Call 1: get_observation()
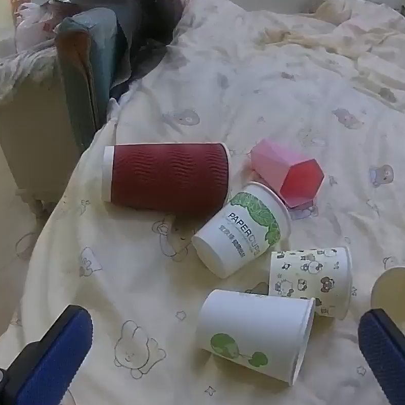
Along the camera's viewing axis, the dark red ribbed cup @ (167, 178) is 30.4 cm out.
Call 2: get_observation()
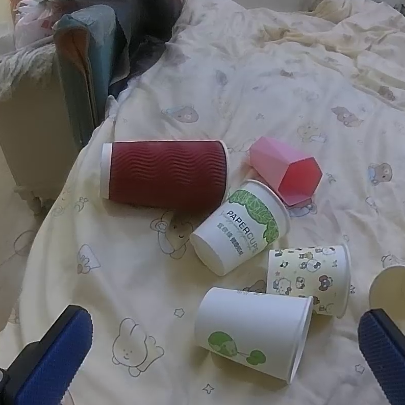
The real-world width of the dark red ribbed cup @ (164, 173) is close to 7.2 cm.
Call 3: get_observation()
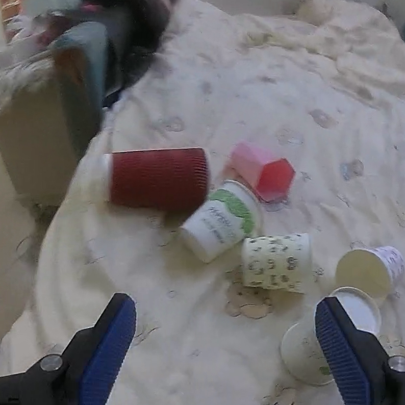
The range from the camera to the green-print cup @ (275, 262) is 31.1 cm.
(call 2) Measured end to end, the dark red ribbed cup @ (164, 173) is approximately 11.8 cm.
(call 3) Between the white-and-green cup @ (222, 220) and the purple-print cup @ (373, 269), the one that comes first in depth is the purple-print cup.
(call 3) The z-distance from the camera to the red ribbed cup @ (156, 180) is 36.0 cm.
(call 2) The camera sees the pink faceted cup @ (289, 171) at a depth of 36.4 cm.
